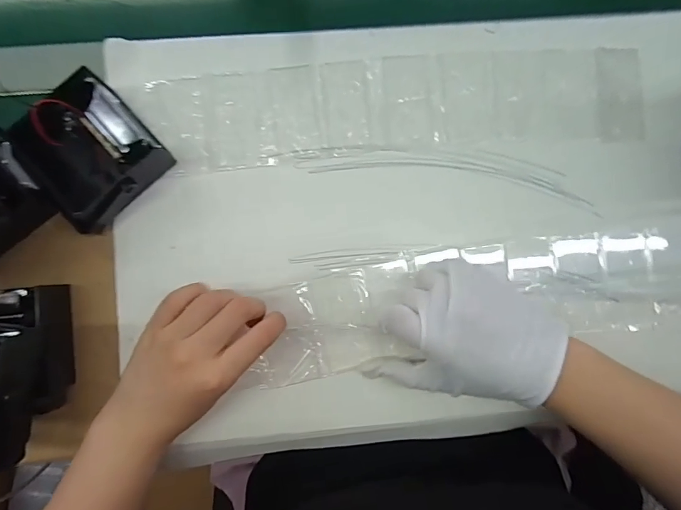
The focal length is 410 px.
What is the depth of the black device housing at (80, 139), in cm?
32.4
